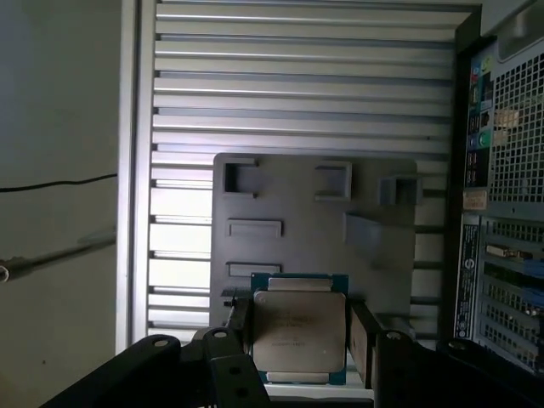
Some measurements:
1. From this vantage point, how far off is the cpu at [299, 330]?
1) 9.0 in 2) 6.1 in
2
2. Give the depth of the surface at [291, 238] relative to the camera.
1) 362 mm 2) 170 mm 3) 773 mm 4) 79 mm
1
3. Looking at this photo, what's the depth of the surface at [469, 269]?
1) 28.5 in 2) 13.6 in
2
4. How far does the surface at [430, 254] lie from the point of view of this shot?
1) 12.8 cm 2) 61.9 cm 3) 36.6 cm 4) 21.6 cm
3
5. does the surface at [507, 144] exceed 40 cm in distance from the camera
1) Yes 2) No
2
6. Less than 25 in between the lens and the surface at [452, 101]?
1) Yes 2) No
1
